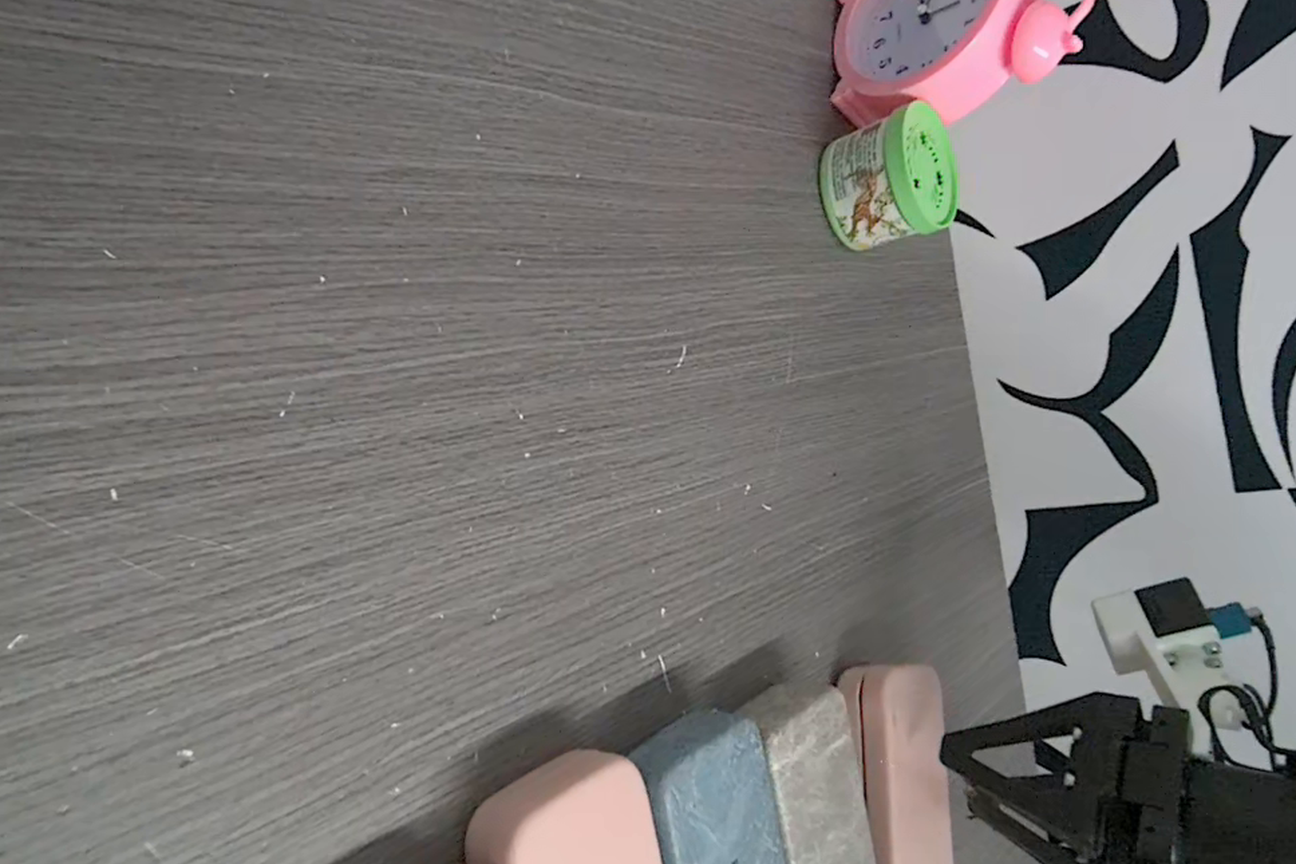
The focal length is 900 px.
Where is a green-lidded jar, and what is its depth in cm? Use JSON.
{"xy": [884, 172], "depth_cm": 49.5}
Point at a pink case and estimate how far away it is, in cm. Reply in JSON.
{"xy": [562, 836], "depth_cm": 30.3}
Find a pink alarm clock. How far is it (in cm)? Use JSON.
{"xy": [947, 20], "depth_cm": 50.2}
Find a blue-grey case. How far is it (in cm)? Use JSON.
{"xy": [706, 774], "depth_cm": 35.3}
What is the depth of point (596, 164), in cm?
39.7
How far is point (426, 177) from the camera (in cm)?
33.2
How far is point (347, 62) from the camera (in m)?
0.313
